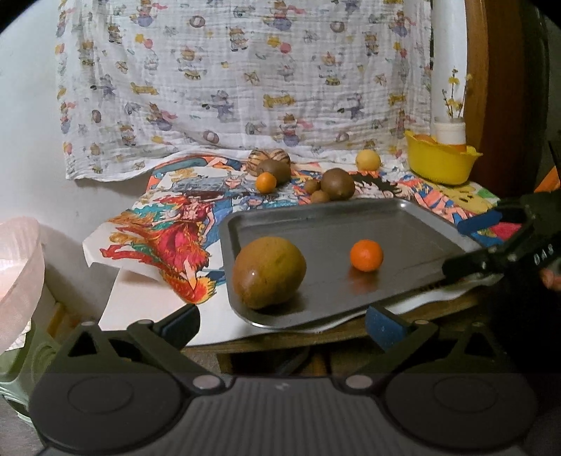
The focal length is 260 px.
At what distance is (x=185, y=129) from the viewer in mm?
509

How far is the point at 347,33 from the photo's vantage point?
441 mm

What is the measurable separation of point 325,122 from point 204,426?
61.8 cm

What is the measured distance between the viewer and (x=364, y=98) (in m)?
0.535

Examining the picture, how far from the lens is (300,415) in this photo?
46mm

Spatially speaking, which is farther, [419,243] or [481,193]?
[481,193]

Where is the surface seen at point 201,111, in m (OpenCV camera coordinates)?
(-0.182, -0.292, 0.503)

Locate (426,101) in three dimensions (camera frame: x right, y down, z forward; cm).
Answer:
(39.7, -39.3, 56.0)

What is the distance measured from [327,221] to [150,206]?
253mm

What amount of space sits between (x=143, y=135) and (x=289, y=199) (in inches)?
15.36

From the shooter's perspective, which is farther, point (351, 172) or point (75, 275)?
point (75, 275)

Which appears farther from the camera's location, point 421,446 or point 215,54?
point 215,54

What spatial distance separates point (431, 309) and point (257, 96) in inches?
20.40

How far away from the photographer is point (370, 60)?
48.3cm

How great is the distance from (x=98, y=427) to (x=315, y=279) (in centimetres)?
22.3

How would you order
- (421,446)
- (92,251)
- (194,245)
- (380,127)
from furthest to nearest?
(380,127) → (194,245) → (92,251) → (421,446)

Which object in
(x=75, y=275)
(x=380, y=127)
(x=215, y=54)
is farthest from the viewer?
(x=75, y=275)

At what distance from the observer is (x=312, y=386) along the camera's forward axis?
58 mm

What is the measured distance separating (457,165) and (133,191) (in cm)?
79.8

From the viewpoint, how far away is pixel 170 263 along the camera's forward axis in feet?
0.840

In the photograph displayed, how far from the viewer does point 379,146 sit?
2.029 feet

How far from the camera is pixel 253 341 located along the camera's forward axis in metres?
0.190

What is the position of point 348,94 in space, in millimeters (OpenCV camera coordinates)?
(155, -349, 527)
